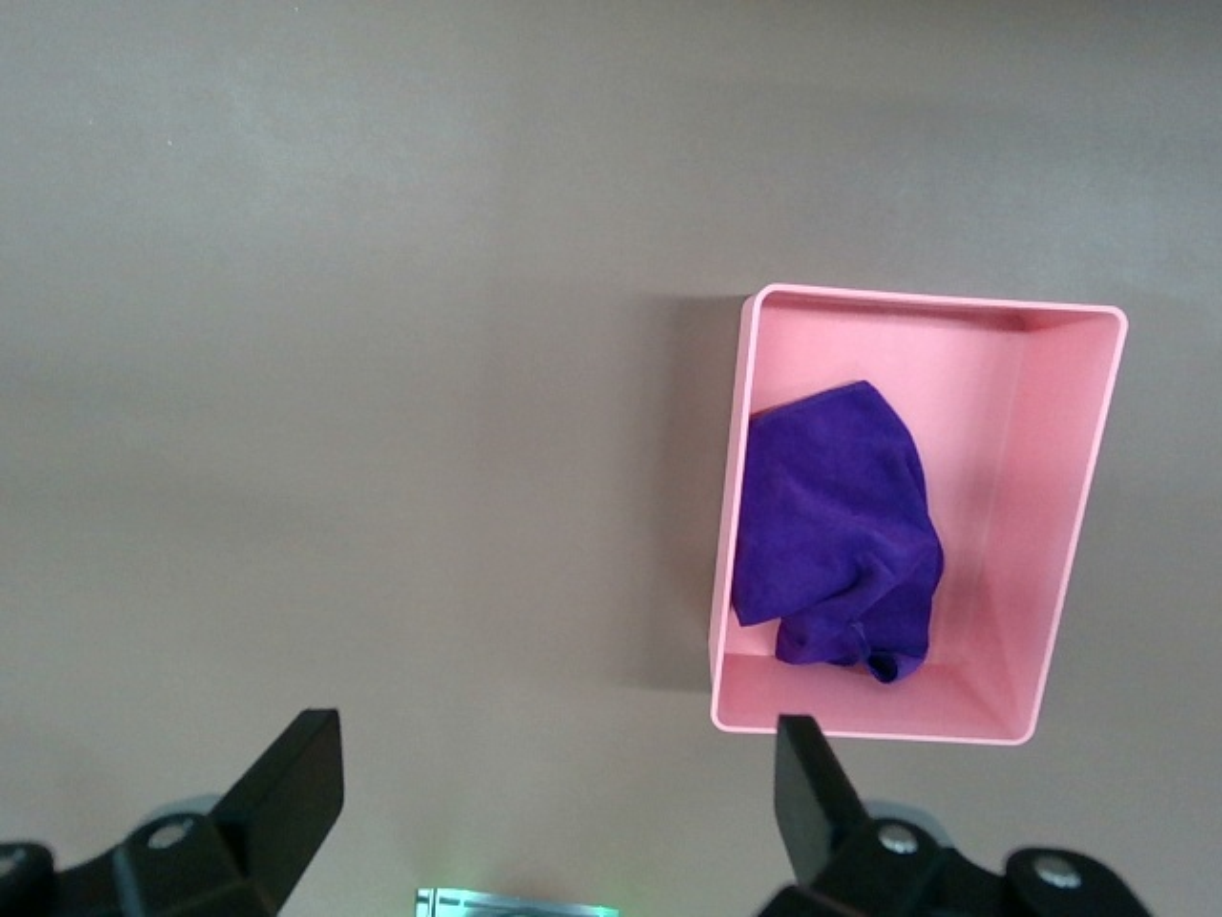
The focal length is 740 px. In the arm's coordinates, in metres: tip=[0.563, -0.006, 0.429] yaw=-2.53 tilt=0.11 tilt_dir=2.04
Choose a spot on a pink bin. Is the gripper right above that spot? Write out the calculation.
Pink bin: at (732, 516)
Where the gripper would land: (604, 417)
Gap right in the image ≈ 0.090 m
Gap up in the image ≈ -0.060 m
Image right, in the arm's axes = (cos(yaw), sin(yaw)) = (cos(-2.53), sin(-2.53)) = (-0.819, -0.574)
Image up, in the arm's axes = (-sin(yaw), cos(yaw)) = (0.574, -0.819)
Move = gap right × image right + gap up × image up = 0.090 × (-0.819, -0.574) + (-0.060) × (0.574, -0.819) = (-0.108, -0.003) m
Goal = tip + move = (0.563, -0.006) + (-0.108, -0.003) = (0.455, -0.009) m
Distance to move = √((-0.108)² + (-0.003)²) = 0.108 m
Lined up (within 0.02 m)? 0.108 ≥ 0.02, so no
